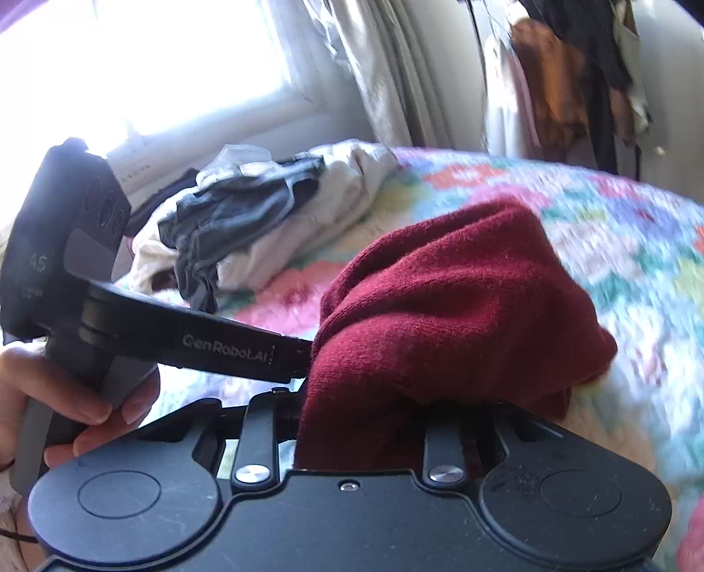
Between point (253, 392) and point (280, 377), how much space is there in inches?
8.27

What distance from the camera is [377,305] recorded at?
9.4cm

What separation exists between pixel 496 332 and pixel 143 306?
3.92 inches

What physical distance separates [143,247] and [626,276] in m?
0.813

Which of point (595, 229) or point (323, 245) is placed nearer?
point (595, 229)

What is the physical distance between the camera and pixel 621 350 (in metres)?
0.217

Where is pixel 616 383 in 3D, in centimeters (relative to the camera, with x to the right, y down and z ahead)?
(21.7, 6.2, 19.4)

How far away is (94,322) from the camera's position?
73mm

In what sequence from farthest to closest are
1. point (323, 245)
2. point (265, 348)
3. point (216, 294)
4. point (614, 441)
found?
point (323, 245)
point (216, 294)
point (614, 441)
point (265, 348)

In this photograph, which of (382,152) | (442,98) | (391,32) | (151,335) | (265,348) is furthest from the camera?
(442,98)

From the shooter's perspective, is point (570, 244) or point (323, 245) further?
point (323, 245)

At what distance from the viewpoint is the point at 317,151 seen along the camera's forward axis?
0.868 meters

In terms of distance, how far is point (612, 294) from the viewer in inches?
10.90

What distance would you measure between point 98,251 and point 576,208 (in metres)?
0.595

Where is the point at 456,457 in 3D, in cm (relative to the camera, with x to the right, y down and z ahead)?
(2.3, 3.1, 6.0)

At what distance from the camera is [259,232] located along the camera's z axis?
45.8 centimetres

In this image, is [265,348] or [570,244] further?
[570,244]

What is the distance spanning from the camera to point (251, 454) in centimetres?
6.2

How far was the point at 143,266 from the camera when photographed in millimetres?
585

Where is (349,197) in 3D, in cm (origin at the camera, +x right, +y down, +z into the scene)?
(0.2, -18.2, 53.4)

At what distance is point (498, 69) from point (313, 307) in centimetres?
88.5

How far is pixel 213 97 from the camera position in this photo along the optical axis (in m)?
1.030
